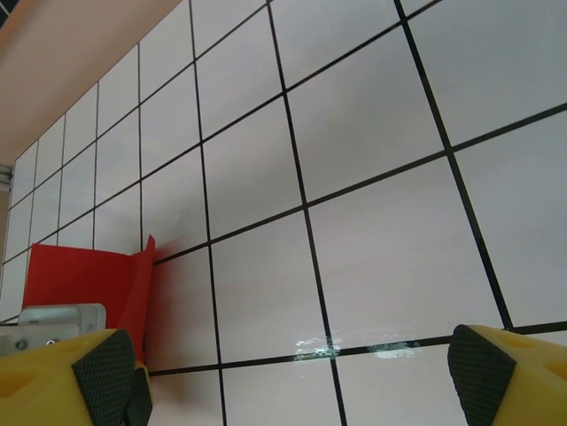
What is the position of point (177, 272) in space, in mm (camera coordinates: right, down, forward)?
(-97, 51, 322)

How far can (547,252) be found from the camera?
166 mm

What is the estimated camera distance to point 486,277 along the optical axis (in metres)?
0.179

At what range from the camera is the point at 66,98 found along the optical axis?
0.544 meters

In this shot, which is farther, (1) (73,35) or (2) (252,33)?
(1) (73,35)

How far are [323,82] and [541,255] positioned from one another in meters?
0.180

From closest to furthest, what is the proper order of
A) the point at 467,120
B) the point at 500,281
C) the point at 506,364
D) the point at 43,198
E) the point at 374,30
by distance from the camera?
the point at 506,364 → the point at 500,281 → the point at 467,120 → the point at 374,30 → the point at 43,198

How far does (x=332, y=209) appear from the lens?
0.783 feet

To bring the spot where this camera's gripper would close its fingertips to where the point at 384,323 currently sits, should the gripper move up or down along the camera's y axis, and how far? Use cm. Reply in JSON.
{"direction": "down", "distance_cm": 2.8}

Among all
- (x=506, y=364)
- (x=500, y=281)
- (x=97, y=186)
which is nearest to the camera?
(x=506, y=364)

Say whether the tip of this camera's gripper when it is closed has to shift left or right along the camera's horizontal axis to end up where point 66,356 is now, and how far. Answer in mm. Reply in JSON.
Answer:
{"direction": "left", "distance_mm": 48}

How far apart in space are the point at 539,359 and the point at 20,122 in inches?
29.44

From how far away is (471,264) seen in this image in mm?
184

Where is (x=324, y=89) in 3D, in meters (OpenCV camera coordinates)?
(0.031, -0.095, 0.261)

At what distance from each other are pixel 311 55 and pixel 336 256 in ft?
0.524

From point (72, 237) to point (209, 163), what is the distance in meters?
0.263

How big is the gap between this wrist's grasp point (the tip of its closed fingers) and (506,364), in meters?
0.049

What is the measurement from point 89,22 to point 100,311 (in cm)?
39.4

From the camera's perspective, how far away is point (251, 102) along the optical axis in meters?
0.306

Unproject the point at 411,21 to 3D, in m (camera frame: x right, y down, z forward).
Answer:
(0.085, -0.129, 0.230)

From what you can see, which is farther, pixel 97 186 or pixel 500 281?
pixel 97 186

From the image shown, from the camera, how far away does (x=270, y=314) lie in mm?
253

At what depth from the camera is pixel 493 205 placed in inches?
7.19

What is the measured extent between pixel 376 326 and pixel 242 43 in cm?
27.4

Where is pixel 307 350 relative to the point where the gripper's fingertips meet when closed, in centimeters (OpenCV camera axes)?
(1.4, 5.3, 13.7)

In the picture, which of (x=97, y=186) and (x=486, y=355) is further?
(x=97, y=186)

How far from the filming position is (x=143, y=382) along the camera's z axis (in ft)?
0.870
